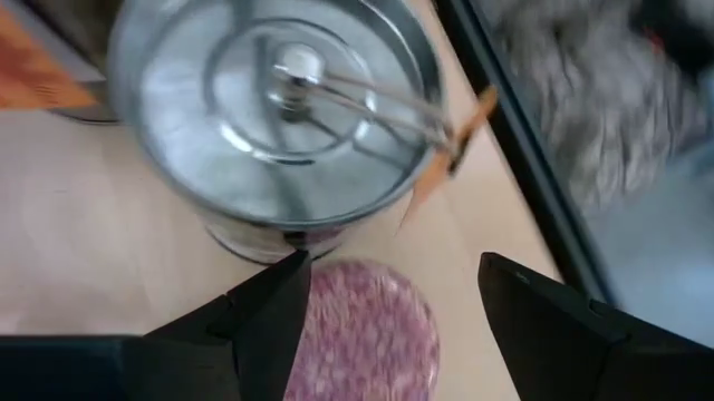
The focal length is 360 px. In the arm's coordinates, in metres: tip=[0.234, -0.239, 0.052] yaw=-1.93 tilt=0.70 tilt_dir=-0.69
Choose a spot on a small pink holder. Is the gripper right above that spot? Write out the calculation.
Small pink holder: at (363, 333)
Spot straight below the gripper: (370, 276)
Offset right in the picture ≈ -0.002 m
Offset up in the picture ≈ -0.020 m
Picture right, in the arm's axes = (cos(yaw), sin(yaw)) = (cos(-1.93), sin(-1.93)) = (-0.352, -0.936)
Picture up, in the arm's axes = (-sin(yaw), cos(yaw)) = (0.936, -0.352)
Move = offset right × picture right + offset up × picture up = -0.002 × (-0.352, -0.936) + (-0.020) × (0.936, -0.352) = (-0.018, 0.009) m
Goal = tip + move = (0.234, -0.239) + (-0.018, 0.009) = (0.216, -0.230) m
Length of the move = √((-0.018)² + 0.009²) = 0.02012 m
Lined up (within 0.02 m)? 0.02012 ≥ 0.02, so no
